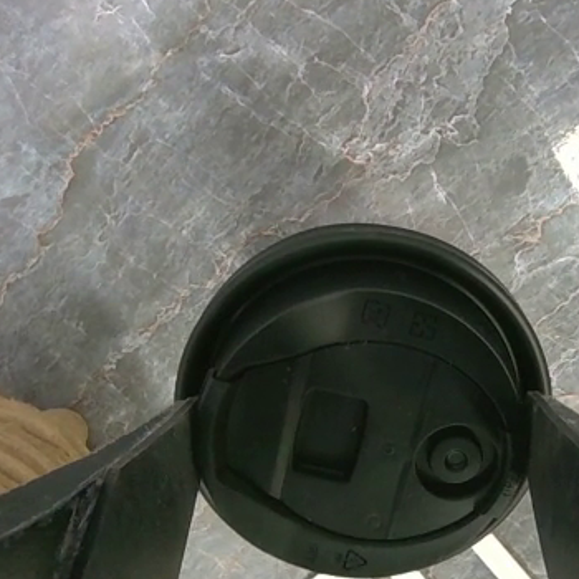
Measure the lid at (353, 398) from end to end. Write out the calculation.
Physical size ≈ 8.0 cm
Edges: (184, 356), (526, 442)
Apparent size = √((526 − 184)² + (442 − 356)²) = 353 px
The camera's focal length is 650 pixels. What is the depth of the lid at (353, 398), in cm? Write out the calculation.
Distance from the camera = focal length × physical size / apparent size = 650 × 8.0 / 353 = 14.7 cm
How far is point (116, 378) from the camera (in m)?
0.249
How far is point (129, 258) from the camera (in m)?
0.235
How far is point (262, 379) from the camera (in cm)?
13.9
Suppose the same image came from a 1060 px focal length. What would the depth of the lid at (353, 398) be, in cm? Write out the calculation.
Distance from the camera = focal length × physical size / apparent size = 1060 × 8.0 / 353 = 24.0 cm
